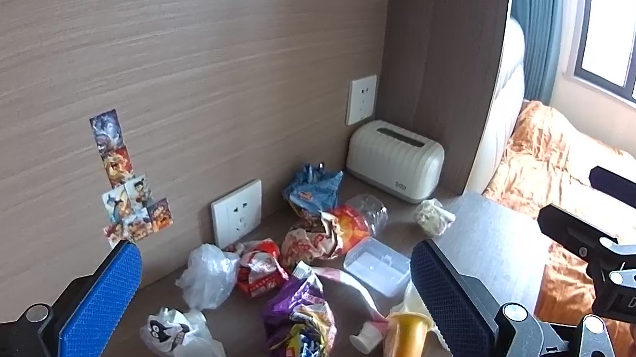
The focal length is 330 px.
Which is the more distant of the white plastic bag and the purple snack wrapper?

the white plastic bag

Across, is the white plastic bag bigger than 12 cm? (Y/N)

N

